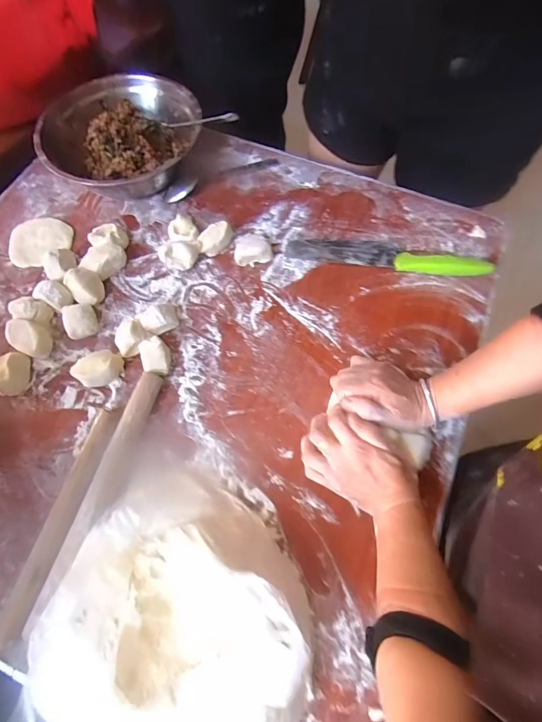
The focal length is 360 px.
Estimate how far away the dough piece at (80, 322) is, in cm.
48.1
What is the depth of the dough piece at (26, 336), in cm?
47.2
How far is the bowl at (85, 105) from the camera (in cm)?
57.4
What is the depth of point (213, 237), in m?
0.509
